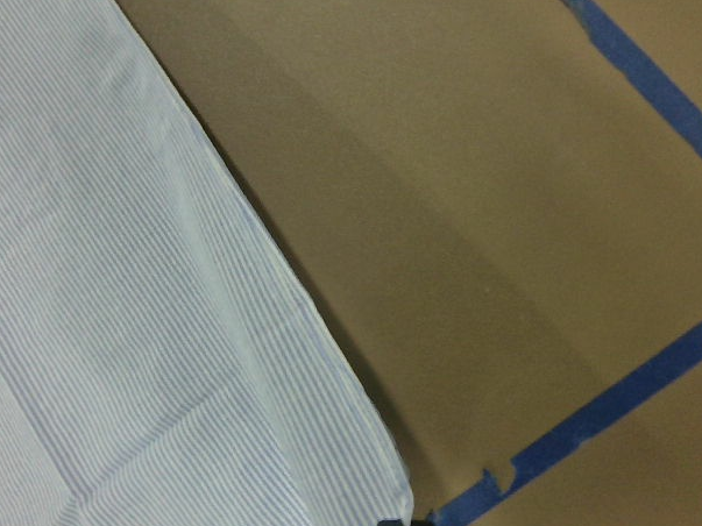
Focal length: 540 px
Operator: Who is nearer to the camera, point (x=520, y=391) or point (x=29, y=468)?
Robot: Point (x=520, y=391).
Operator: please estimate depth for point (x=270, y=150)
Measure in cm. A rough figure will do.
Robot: 22 cm.
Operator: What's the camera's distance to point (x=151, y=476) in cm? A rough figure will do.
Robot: 22 cm.
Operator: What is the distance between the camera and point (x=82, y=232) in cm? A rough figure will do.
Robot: 24 cm.
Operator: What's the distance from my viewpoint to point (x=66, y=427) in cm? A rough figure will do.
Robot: 24 cm.
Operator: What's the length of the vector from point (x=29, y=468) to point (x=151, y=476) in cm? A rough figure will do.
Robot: 6 cm.
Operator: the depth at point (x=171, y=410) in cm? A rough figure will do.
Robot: 22 cm.
